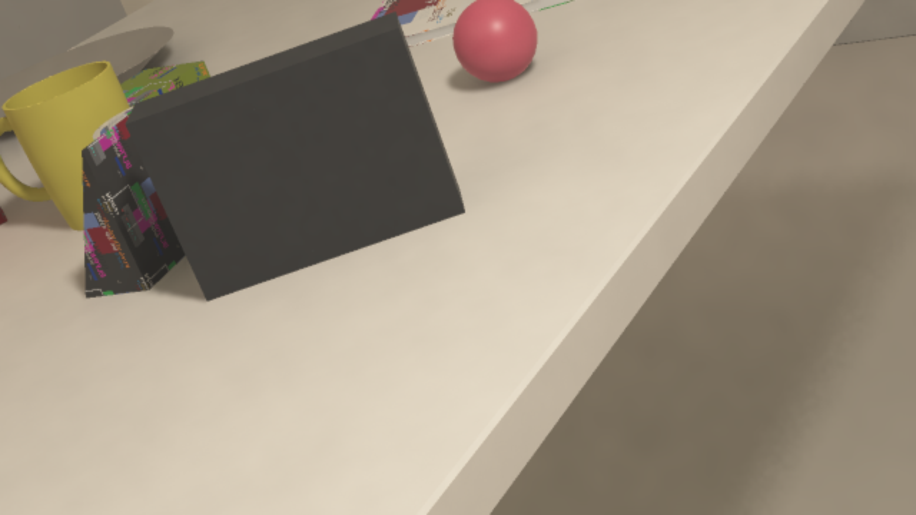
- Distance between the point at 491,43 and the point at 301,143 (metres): 0.215
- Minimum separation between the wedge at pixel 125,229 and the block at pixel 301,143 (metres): 0.040
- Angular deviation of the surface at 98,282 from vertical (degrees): 0
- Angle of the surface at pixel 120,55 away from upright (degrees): 69
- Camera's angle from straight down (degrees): 67
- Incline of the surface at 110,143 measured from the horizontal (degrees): 90
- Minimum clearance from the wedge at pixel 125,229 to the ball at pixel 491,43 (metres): 0.206
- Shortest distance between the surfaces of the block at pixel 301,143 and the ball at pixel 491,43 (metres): 0.148
